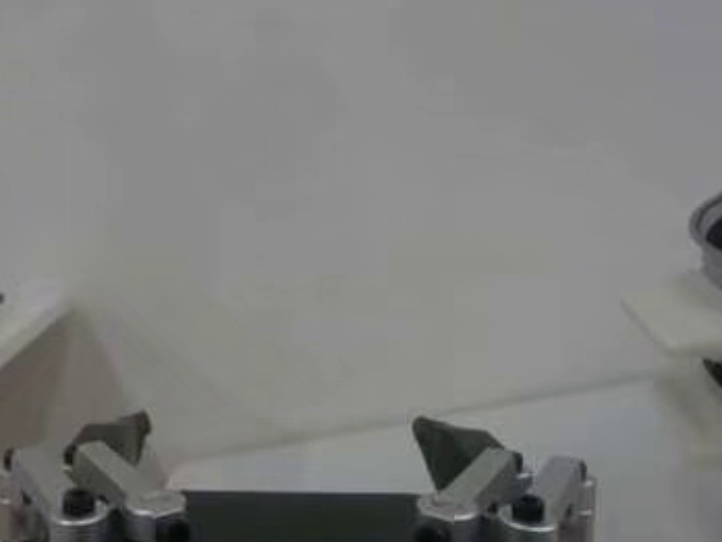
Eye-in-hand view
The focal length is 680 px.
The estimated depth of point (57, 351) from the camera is 69 cm.
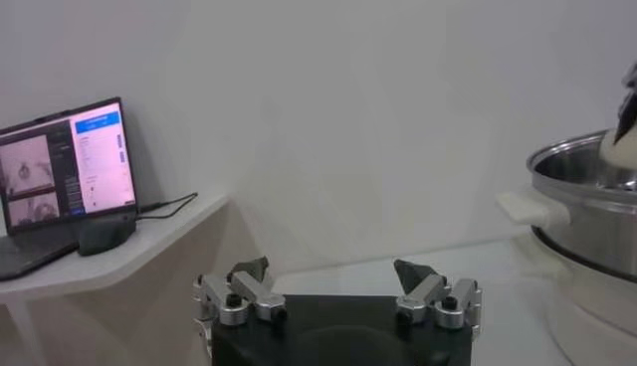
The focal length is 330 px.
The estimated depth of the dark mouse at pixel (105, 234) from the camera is 49 cm.
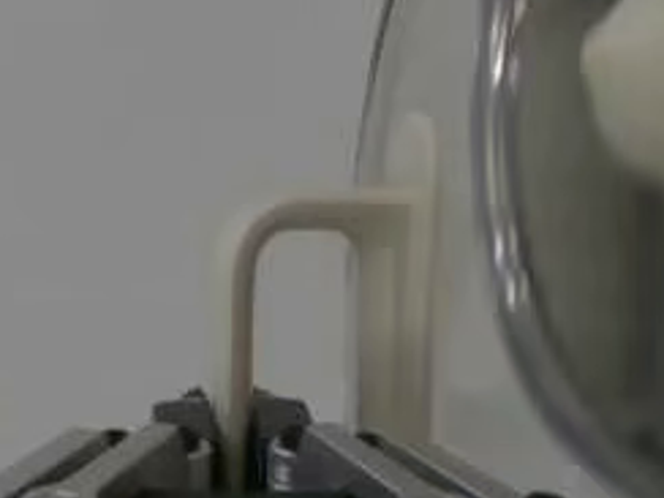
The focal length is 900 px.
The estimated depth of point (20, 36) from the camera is 48 cm.
